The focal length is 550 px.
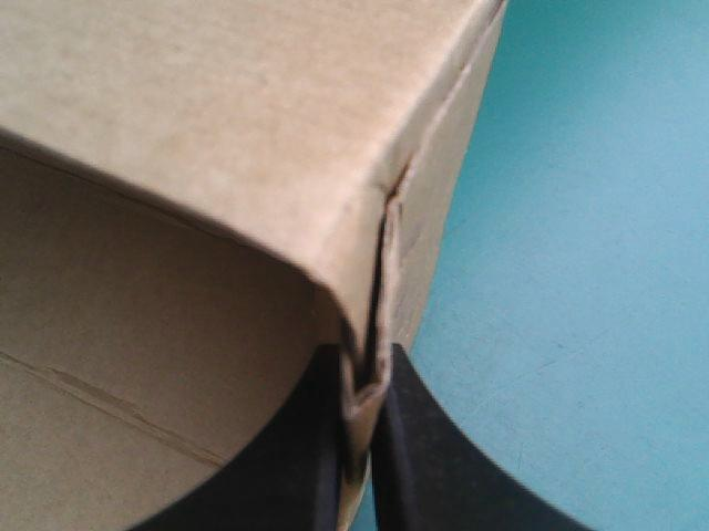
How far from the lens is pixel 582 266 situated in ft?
0.953

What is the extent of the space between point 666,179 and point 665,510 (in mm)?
175

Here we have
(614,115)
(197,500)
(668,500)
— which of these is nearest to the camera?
(197,500)

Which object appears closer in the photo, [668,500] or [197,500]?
[197,500]

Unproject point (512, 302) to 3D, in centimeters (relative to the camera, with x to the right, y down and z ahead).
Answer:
(8.1, 3.2, 28.1)

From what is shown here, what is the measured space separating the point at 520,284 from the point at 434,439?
0.217m

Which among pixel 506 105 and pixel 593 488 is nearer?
pixel 593 488

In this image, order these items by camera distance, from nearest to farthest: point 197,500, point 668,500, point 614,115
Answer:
point 197,500 < point 668,500 < point 614,115

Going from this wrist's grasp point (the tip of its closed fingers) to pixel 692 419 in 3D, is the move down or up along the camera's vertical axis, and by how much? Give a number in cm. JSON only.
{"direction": "down", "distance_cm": 5.1}

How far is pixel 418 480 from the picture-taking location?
0.071m

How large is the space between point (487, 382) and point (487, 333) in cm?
2.4

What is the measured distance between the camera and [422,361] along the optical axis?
267 millimetres

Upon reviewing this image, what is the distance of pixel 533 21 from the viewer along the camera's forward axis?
0.369 metres

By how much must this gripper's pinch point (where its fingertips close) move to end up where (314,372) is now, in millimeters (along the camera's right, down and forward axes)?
(-9, -7, -19)

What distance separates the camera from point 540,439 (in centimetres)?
25.1

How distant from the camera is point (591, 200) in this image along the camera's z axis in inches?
12.14

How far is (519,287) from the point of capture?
285mm

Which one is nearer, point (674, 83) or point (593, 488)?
point (593, 488)

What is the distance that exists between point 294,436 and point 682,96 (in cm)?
35.7

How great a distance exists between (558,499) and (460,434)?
0.626 ft

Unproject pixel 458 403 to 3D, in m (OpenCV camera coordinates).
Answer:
(0.049, 0.077, 0.258)

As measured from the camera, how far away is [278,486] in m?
0.068

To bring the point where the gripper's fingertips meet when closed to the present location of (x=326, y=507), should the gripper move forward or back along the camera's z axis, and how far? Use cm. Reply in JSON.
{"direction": "back", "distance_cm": 5.8}

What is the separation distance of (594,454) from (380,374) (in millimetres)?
197

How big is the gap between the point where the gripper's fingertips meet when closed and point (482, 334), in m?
0.164

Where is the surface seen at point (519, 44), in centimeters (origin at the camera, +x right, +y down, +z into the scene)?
(10.8, -12.8, 36.0)

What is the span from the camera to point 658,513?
23.7cm
